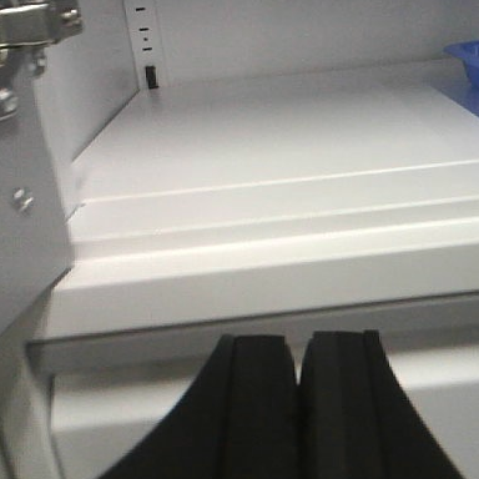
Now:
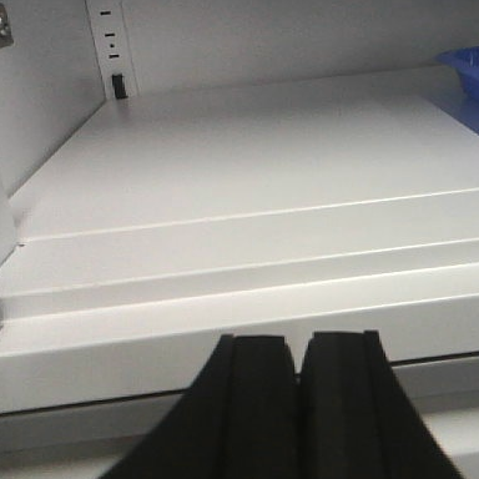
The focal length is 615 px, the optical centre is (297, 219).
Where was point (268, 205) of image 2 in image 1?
[290, 175]
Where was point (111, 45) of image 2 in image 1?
[145, 39]
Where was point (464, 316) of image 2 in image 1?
[455, 260]
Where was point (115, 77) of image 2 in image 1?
[148, 69]
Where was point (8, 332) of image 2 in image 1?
[79, 270]
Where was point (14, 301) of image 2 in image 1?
[83, 245]
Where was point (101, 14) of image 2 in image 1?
[137, 10]
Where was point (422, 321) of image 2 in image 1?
[420, 264]
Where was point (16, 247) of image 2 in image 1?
[78, 207]
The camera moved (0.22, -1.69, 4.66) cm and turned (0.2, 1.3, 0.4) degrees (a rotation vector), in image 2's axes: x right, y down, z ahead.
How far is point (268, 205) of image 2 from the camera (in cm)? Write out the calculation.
Same point in image 1: (290, 175)
Lens distortion: small
With the camera's turn undone = (290, 175) rotated by (-0.2, -1.3, -0.4) degrees = (276, 177)
Parallax in y = 177 - 205 = -28 px
Pixels from centre = 177 - 219 = -42 px
Depth = (focal length * move down - pixels from centre * move ahead) / parallax = (615 * (-1.69) - (-42) * 4.66) / (-28) = (-1039.35 - (-195.72)) / (-28) = -843.63 / (-28) = 30.1 cm
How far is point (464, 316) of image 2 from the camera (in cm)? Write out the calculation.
Same point in image 1: (455, 260)
Lens distortion: small
With the camera's turn undone = (455, 260) rotated by (-0.2, -1.3, -0.4) degrees = (441, 261)
Parallax in y = 261 - 316 = -55 px
Pixels from centre = 261 - 219 = 42 px
Depth = (focal length * move down - pixels from centre * move ahead) / parallax = (615 * (-1.69) - 42 * 4.66) / (-55) = (-1039.35 - 195.72) / (-55) = -1235.07 / (-55) = 22.5 cm
